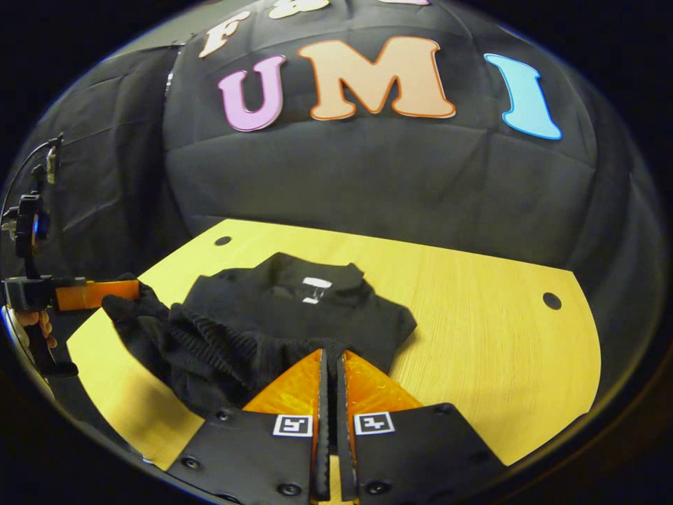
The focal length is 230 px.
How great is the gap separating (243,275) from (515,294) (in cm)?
55.2

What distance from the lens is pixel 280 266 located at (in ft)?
1.45

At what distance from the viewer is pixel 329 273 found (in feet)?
1.36

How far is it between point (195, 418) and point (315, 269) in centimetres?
35.5

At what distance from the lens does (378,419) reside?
5.7cm

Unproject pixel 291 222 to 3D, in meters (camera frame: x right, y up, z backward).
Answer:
(-0.138, 0.109, -0.717)

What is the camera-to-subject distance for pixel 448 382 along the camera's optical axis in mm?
220

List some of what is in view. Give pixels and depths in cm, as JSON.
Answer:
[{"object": "grips", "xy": [289, 391], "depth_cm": 8.2}]

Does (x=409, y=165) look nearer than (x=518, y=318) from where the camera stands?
No

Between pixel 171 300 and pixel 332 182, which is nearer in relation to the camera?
pixel 171 300

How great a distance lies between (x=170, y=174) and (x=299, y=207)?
686mm

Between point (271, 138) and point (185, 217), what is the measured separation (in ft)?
2.20

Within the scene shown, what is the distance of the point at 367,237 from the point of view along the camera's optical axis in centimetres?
58.9

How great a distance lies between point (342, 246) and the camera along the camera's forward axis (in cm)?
54.7

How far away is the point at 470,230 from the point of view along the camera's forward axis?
51.6cm

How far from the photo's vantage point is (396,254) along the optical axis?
0.51 metres

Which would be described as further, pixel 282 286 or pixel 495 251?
pixel 495 251

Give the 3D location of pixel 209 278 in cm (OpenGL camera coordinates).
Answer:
(-24.7, -5.3, -40.0)
